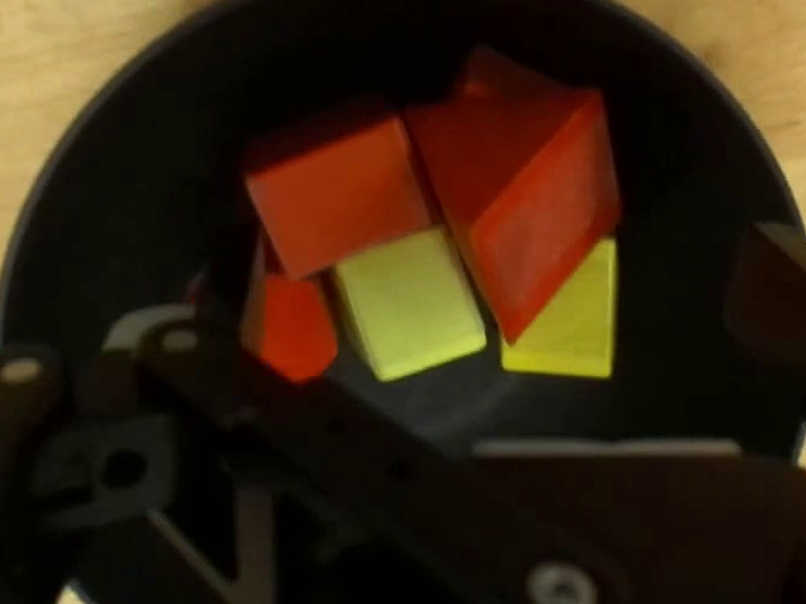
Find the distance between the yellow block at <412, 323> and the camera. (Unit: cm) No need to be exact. Approximately 20 centimetres
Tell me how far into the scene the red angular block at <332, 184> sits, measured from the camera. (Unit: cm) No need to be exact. Approximately 19 centimetres
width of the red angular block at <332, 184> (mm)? Approximately 36 millimetres
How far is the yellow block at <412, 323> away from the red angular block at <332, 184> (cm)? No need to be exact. Approximately 4 centimetres
